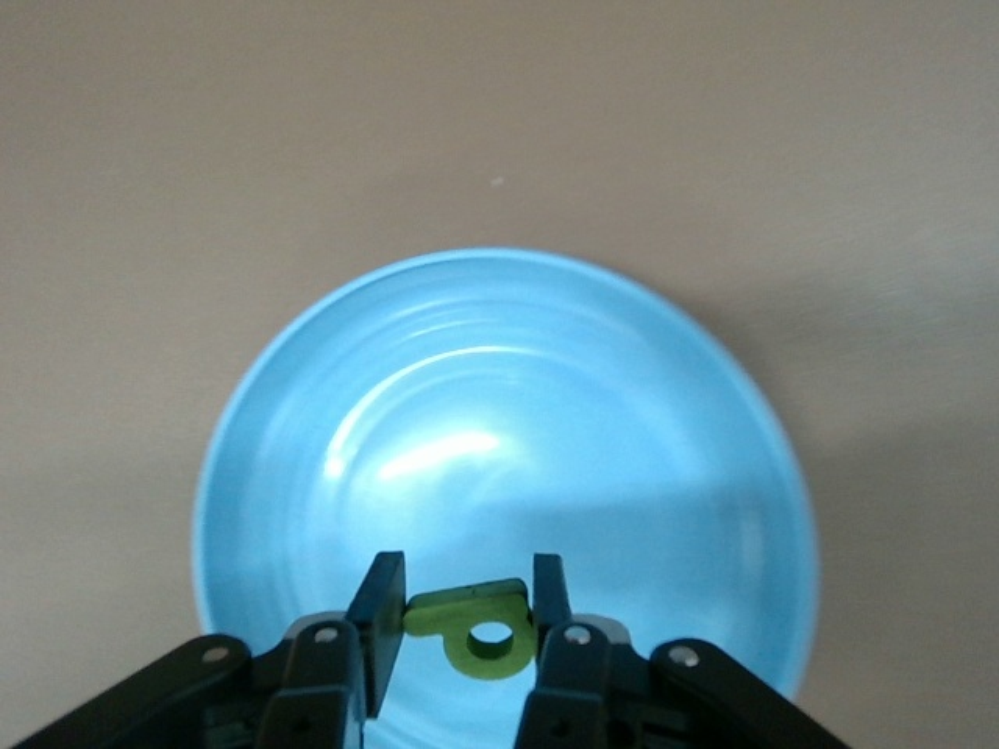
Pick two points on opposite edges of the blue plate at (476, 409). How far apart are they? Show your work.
Actual size ≈ 18.7 cm
Edges: (215, 437), (803, 483)
Apparent size = √((803 - 215)² + (483 - 437)²) = 590 px
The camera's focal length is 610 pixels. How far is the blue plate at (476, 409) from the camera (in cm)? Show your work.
Depth = focal length × actual size / apparent size = 610 × 18.7 / 590 = 19.3 cm
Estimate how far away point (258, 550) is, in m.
0.21
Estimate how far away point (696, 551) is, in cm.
19.8
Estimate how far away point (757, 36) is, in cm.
20.4
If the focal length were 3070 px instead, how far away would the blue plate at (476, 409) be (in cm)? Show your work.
Depth = focal length × actual size / apparent size = 3070 × 18.7 / 590 = 97.3 cm
